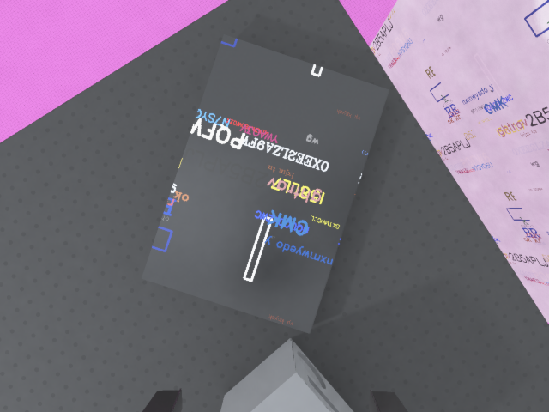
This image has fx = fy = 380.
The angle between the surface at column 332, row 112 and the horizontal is 0 deg.
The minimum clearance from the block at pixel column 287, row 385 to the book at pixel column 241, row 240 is 1.3 centimeters.
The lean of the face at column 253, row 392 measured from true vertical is 0 deg.
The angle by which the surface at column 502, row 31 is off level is 90 deg.
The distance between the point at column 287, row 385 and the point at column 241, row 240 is 11.3 centimeters.
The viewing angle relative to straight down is 1 deg.
